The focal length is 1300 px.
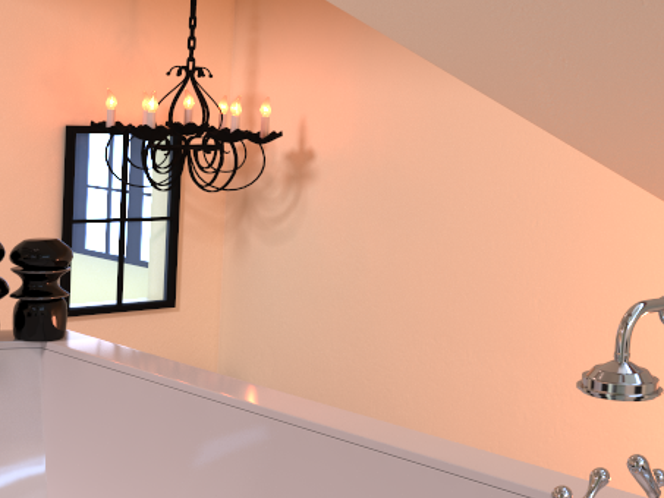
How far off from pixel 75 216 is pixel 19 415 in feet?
5.78

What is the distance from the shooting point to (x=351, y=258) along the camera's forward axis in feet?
14.0

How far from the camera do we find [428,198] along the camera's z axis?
3990 mm

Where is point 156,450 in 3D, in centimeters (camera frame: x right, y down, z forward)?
(-32, 36, 240)

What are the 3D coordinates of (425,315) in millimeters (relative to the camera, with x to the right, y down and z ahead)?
(292, 206, 4027)

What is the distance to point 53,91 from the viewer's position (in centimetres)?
424

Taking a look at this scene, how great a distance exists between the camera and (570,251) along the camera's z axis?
359 cm

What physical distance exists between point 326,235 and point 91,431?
6.22 ft

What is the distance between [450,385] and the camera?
397cm

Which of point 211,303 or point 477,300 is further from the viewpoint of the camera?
point 211,303

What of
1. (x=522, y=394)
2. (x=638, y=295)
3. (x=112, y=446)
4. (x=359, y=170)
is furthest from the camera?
(x=359, y=170)

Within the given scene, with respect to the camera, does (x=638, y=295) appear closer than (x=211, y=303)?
Yes

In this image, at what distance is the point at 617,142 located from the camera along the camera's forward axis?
7.40 feet

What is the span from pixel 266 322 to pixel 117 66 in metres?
1.02

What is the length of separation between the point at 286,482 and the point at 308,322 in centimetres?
232

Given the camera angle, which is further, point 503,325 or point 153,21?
point 153,21

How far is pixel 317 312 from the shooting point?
4.41 meters

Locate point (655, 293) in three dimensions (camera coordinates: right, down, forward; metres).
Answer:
(0.86, 0.12, 3.38)

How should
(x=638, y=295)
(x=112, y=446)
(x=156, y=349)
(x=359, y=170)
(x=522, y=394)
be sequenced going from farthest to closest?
(x=156, y=349)
(x=359, y=170)
(x=522, y=394)
(x=638, y=295)
(x=112, y=446)

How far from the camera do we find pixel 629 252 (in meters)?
3.44

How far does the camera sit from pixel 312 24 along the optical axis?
4.36 meters

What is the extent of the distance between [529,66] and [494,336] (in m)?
1.66

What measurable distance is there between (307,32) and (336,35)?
0.15 metres
